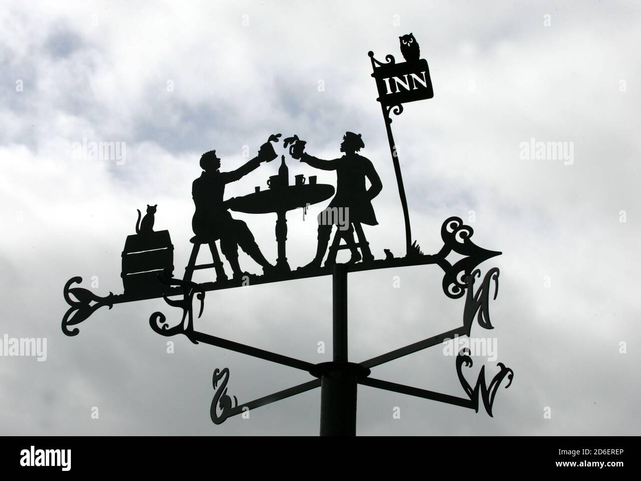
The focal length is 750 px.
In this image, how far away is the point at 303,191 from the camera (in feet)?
14.3

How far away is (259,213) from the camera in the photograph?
4.43 m

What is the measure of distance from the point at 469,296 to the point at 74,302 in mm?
2325

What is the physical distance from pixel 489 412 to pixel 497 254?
2.75ft

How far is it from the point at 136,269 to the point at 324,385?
1551 mm

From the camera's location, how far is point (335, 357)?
3.62 m

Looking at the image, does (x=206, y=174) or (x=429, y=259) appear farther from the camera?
(x=206, y=174)

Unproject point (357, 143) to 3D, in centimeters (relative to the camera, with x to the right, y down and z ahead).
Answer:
(22, -59, 452)

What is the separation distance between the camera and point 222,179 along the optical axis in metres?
4.73

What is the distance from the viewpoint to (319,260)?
4.12 m

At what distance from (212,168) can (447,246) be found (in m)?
1.67

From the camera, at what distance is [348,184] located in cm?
434

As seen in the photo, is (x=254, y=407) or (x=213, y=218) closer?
(x=254, y=407)

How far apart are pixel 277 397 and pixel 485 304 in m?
1.15

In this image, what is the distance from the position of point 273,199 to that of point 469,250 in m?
1.19

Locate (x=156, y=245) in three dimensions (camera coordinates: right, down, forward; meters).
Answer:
(-1.00, 0.03, 4.57)

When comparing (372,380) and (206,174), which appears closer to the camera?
(372,380)

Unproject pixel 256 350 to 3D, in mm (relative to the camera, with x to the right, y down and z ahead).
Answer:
(-315, 541, 3669)

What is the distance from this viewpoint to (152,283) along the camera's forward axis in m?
4.38

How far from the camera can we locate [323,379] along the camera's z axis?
11.7 feet

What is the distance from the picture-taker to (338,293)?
12.6ft
